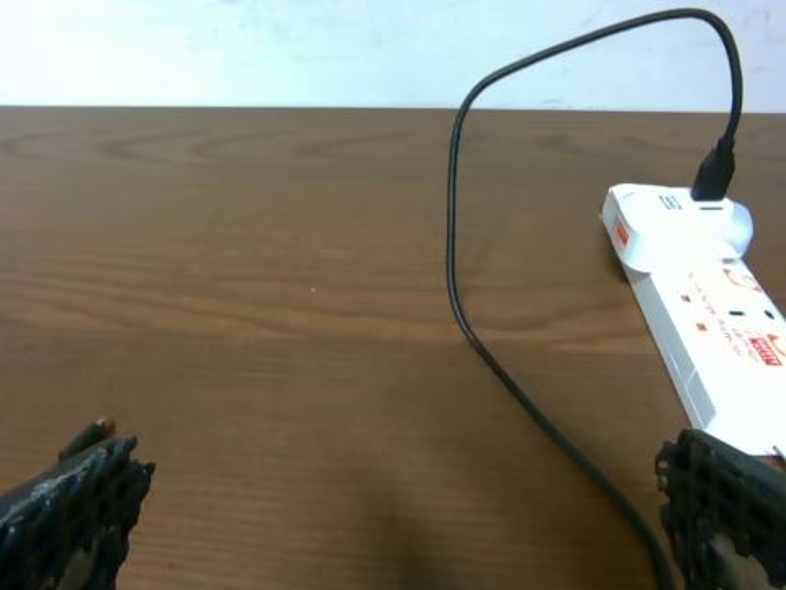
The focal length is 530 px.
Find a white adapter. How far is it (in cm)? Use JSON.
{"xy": [760, 399], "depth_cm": 23.4}
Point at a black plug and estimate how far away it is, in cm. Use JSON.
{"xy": [716, 166], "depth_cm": 28.8}
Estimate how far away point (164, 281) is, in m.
0.35
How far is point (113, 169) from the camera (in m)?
0.47
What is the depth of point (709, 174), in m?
0.29
